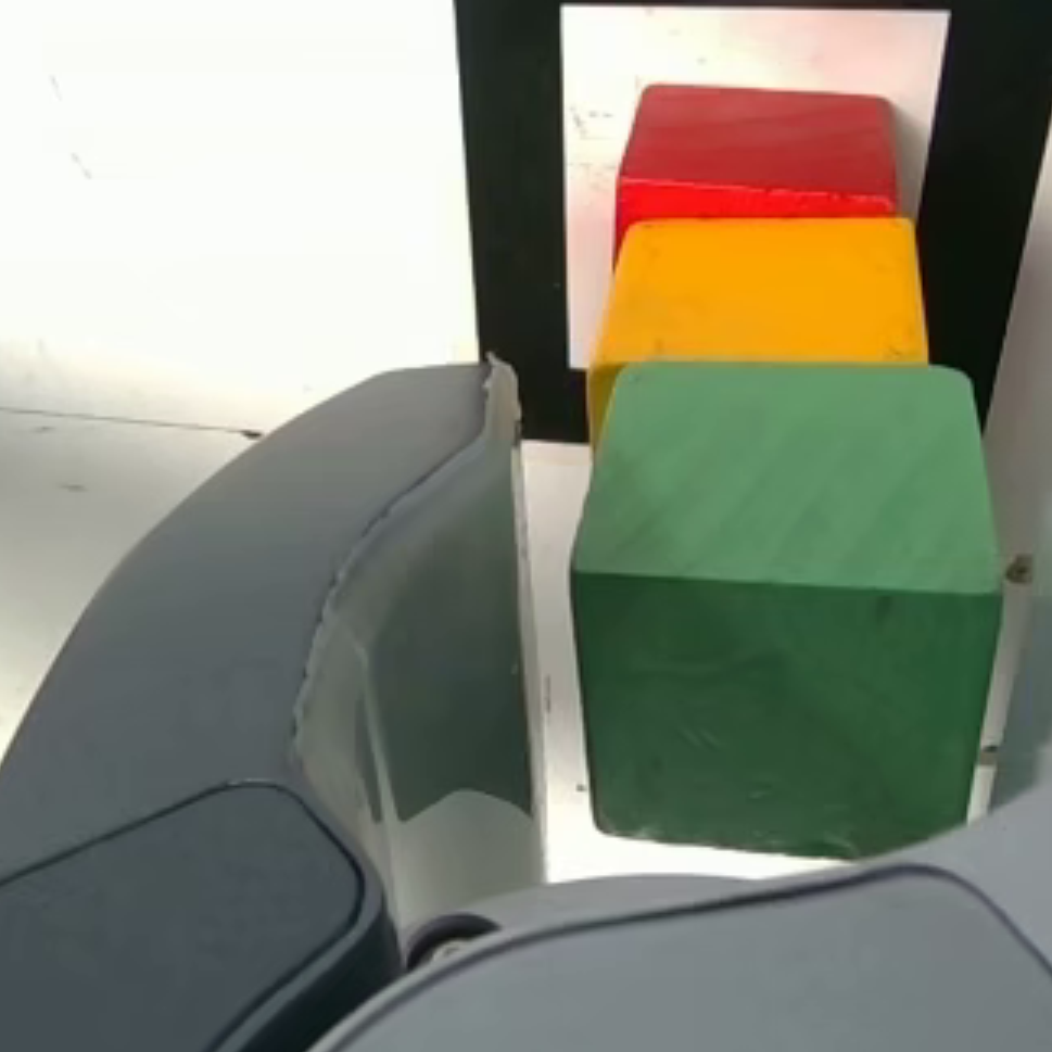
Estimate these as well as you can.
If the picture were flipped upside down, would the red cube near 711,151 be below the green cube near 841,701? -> Yes
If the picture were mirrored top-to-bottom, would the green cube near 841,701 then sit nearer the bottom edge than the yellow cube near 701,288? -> No
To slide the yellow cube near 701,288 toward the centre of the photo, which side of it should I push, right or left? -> Right
